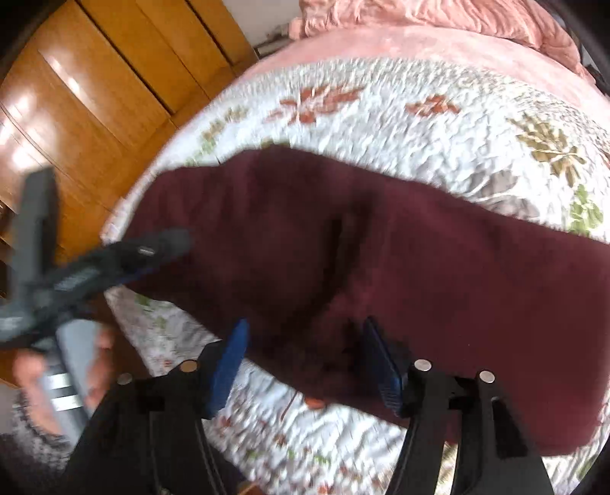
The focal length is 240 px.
[request] Is the spot at <187, 376> nearer than 1 inch to the camera or not? Answer yes or no.
[reply] no
[request] What's the distance to the spot at <174, 358> from the camera position?
[reply] ~8.0 inches
[request] So which is further, the spot at <273, 159> or the spot at <452, 186>?
[reply] the spot at <273, 159>
[request] Work out whether the spot at <291, 277> or the spot at <199, 187> is the more distant one.
[reply] the spot at <199, 187>
[request] Give me the depth of the spot at <317, 61>.
[reply] ~17.6 inches
[request] Checking: how far is the spot at <187, 376> from the spot at <317, 61>?
[reply] ~26.8 inches
[request] need distance the spot at <199, 187> to the spot at <291, 277>
[reply] ~7.1 inches
